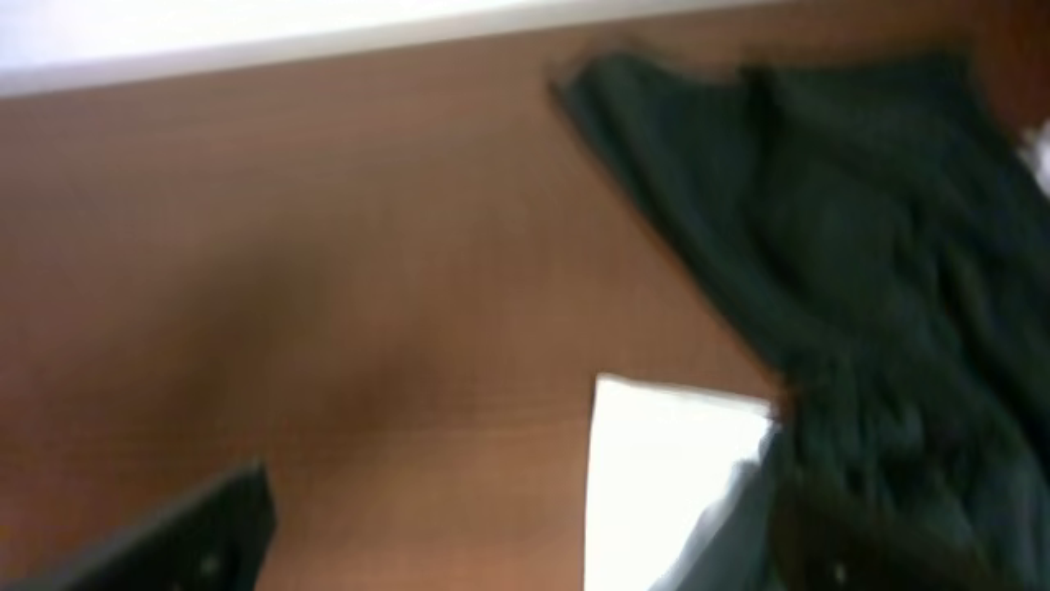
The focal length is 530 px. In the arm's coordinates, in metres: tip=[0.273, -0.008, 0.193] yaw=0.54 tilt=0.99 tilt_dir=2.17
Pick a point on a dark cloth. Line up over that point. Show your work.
Dark cloth: pixel (832, 187)
Going straight down, the gripper lands at: (552, 579)
Error right in the image ≈ 0.177 m
Error up in the image ≈ 0.208 m
Image right, in the arm's axes = (cos(yaw), sin(yaw)) = (cos(0.54), sin(0.54)) = (0.858, 0.514)
Image up, in the arm's axes = (-sin(yaw), cos(yaw)) = (-0.514, 0.858)
Move = error right × image right + error up × image up = 0.177 × (0.858, 0.514) + 0.208 × (-0.514, 0.858) = (0.045, 0.269) m
Target = tip + move = (0.273, -0.008) + (0.045, 0.269) = (0.318, 0.261) m
Distance to move = √(0.045² + 0.269²) = 0.273 m
Lined up before moving (within 0.02 m)? 0.273 ≥ 0.02, so no
